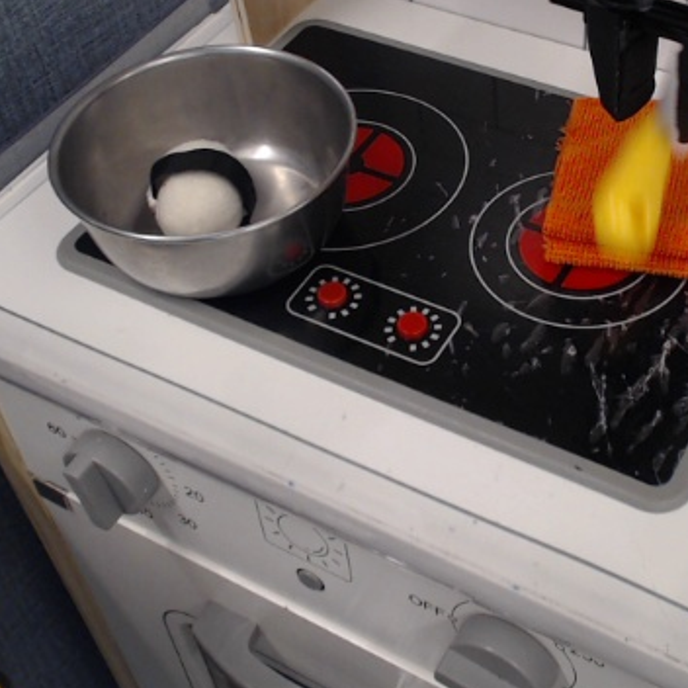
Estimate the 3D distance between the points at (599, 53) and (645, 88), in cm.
3.5
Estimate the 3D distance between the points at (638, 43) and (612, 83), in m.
0.02
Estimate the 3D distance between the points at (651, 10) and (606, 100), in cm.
4.3
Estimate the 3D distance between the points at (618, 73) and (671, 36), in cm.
2.6
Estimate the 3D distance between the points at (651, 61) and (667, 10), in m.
0.04
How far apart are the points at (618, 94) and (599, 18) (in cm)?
3.3
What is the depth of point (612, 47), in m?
0.44
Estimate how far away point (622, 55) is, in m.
0.44
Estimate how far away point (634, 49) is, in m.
0.45
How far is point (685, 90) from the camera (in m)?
0.43
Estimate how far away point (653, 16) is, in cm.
43.0
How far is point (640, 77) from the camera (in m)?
0.46
